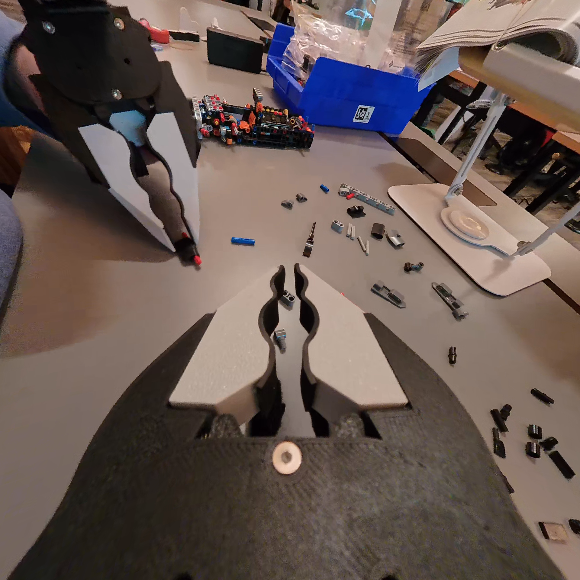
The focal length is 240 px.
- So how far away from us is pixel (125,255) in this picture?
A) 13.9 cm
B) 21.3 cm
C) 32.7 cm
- B
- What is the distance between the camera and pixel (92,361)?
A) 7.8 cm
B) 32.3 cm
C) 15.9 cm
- C
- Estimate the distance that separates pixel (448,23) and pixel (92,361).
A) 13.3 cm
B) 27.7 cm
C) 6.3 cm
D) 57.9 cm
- D
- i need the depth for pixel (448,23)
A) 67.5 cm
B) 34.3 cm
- B
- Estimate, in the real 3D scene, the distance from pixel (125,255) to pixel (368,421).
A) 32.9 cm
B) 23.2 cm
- B
